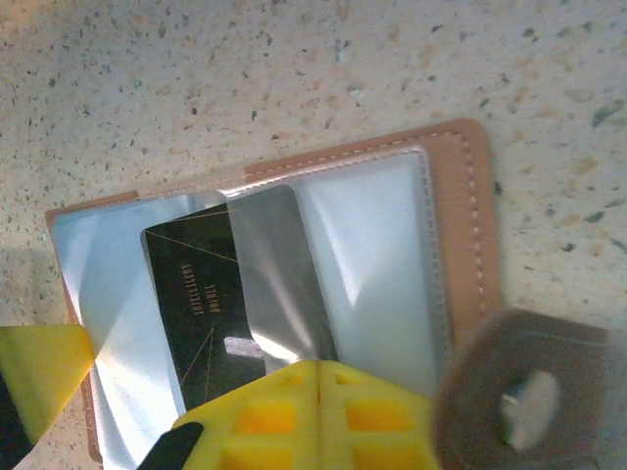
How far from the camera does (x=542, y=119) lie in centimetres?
7.1

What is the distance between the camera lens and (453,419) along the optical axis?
0.063 metres

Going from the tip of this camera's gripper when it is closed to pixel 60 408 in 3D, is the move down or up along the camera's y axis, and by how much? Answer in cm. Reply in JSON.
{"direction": "down", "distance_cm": 1.8}

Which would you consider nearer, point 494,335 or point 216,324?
point 494,335

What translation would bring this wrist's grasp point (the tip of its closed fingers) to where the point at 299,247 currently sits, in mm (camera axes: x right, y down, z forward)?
(-5, -33, 2)

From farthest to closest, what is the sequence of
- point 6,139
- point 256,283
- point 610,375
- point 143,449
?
point 6,139 → point 143,449 → point 256,283 → point 610,375

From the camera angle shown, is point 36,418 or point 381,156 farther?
point 36,418

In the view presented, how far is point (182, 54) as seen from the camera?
11.2 centimetres

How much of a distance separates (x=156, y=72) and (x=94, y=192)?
5.2 centimetres

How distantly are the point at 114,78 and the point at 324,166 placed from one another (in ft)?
0.284

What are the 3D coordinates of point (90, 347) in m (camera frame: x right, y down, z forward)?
(-0.082, 0.040, 0.139)

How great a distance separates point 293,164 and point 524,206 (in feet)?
0.173

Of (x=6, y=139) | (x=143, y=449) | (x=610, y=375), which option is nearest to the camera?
(x=610, y=375)

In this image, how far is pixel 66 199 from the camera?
0.150m

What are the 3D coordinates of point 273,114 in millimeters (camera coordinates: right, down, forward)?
(-11, -32, 99)

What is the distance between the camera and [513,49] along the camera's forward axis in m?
0.071

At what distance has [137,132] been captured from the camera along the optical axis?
0.410 ft

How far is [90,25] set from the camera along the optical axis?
13.0 cm

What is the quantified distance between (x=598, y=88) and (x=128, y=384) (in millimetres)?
156

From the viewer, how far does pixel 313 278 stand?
9.5 centimetres

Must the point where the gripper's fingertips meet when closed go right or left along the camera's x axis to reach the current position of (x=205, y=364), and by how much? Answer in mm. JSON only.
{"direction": "left", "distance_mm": 34}

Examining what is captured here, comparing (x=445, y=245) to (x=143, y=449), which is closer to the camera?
(x=445, y=245)

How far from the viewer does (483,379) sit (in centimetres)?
7.0

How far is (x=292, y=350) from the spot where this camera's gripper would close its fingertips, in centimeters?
1.1

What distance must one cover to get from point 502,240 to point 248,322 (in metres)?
0.066

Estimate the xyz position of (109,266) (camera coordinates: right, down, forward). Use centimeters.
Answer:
(-7.0, 1.0, 13.0)
